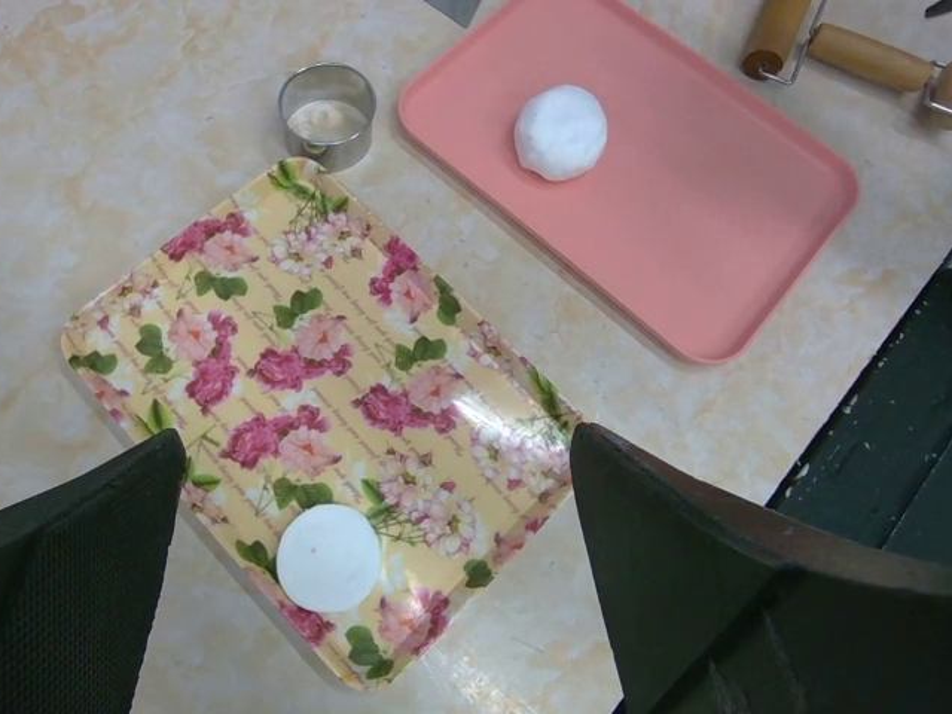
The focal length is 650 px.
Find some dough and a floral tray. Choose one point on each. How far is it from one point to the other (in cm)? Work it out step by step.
Dough: at (561, 127), depth: about 45.0 cm
Floral tray: at (280, 341), depth: about 42.1 cm
Difference across the image: about 24.5 cm
Depth difference = 45.0 - 42.1 = 2.9 cm
Total distance = sqrt(difference across the image^2 + depth difference^2) = sqrt(24.5^2 + 2.9^2) = 24.7 cm
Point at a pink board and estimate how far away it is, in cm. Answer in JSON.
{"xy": [696, 222], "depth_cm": 47.0}
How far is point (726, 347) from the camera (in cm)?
44.1
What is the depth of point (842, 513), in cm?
40.6
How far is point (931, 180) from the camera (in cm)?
49.6
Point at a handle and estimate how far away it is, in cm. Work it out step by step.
Location: (854, 52)
Edge pixels: (812, 37), (927, 81)
Size in the image = sqrt((927 - 812)^2 + (81 - 37)^2) = 123 px
Actual size: about 9.2 cm
Distance from the camera = focal length * actual size / size in the image = 650 * 9.2 / 123 = 48.6 cm
